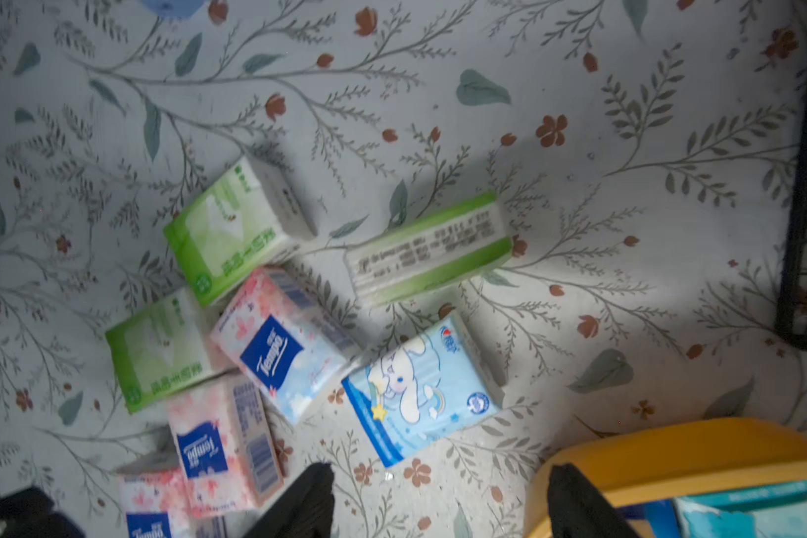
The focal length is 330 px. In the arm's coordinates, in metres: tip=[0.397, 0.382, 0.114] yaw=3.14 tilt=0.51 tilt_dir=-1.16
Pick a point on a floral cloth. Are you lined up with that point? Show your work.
Floral cloth: at (622, 114)
Spot straight below the gripper: (478, 398)
Error right in the picture ~ 0.073 m
Error up in the picture ~ 0.139 m
Picture right, in the arm's axes = (cos(yaw), sin(yaw)) = (cos(3.14), sin(3.14)) = (-1.000, 0.002)
Picture up, in the arm's axes = (-sin(yaw), cos(yaw)) = (-0.002, -1.000)
Move = error right * picture right + error up * picture up = 0.073 * (-1.000, 0.002) + 0.139 * (-0.002, -1.000) = (-0.073, -0.139) m
Goal = tip + move = (0.397, 0.382) + (-0.073, -0.139) = (0.324, 0.243) m
Length of the move = sqrt((-0.073)**2 + (-0.139)**2) = 0.157 m
Lined up (within 0.02 m)? 0.157 >= 0.02, so no
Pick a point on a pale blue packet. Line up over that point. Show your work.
Pale blue packet: at (427, 390)
Spot straight below the gripper: (478, 398)
Error right in the picture ~ -0.027 m
Error up in the picture ~ 0.002 m
Picture right, in the arm's axes = (cos(yaw), sin(yaw)) = (cos(3.14), sin(3.14)) = (-1.000, 0.002)
Picture up, in the arm's axes = (-sin(yaw), cos(yaw)) = (-0.002, -1.000)
Move = error right * picture right + error up * picture up = -0.027 * (-1.000, 0.002) + 0.002 * (-0.002, -1.000) = (0.027, -0.002) m
Goal = tip + move = (0.397, 0.382) + (0.027, -0.002) = (0.424, 0.380) m
Length of the move = sqrt(0.027**2 + (-0.002)**2) = 0.027 m
Lined up before the move (within 0.02 m)? 0.027 >= 0.02, so no
